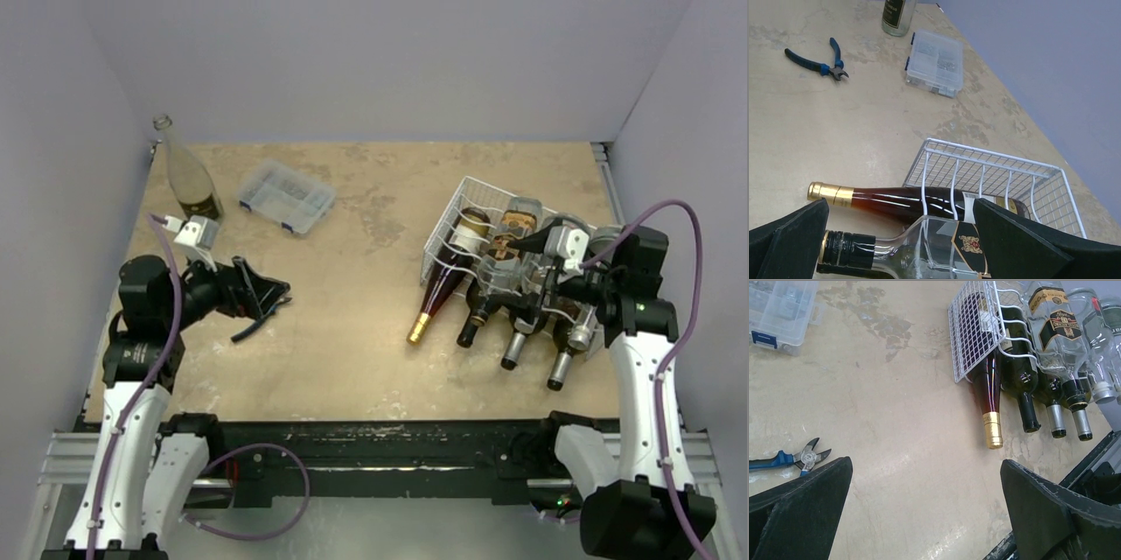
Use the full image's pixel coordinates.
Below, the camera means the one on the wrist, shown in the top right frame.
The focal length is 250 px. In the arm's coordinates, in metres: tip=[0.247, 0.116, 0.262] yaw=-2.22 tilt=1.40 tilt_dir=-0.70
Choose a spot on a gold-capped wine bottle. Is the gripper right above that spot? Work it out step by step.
Gold-capped wine bottle: pixel (898, 200)
Where the gripper would land: (873, 249)
Error right in the picture ≈ 0.045 m
Error up in the picture ≈ 0.093 m
Picture right, in the arm's axes = (cos(yaw), sin(yaw)) = (cos(-2.22), sin(-2.22)) = (-0.605, -0.797)
Picture up, in the arm's axes = (-sin(yaw), cos(yaw)) = (0.797, -0.605)
Move = error right × picture right + error up × picture up = 0.045 × (-0.605, -0.797) + 0.093 × (0.797, -0.605) = (0.047, -0.092) m
Goal = tip + move = (0.247, 0.116) + (0.047, -0.092) = (0.294, 0.024) m
Length of the move = √(0.047² + (-0.092)²) = 0.103 m
Lined up (within 0.02 m)? 0.103 ≥ 0.02, so no
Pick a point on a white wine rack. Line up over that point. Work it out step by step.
White wine rack: pixel (979, 169)
Where the gripper would land: (873, 249)
Error right in the picture ≈ 0.155 m
Error up in the picture ≈ 0.133 m
Picture right, in the arm's axes = (cos(yaw), sin(yaw)) = (cos(-2.22), sin(-2.22)) = (-0.605, -0.797)
Picture up, in the arm's axes = (-sin(yaw), cos(yaw)) = (0.797, -0.605)
Move = error right × picture right + error up × picture up = 0.155 × (-0.605, -0.797) + 0.133 × (0.797, -0.605) = (0.012, -0.204) m
Goal = tip + move = (0.247, 0.116) + (0.012, -0.204) = (0.259, -0.088) m
Length of the move = √(0.012² + (-0.204)²) = 0.204 m
Lined up to begin with (within 0.02 m)? 0.204 ≥ 0.02, so no
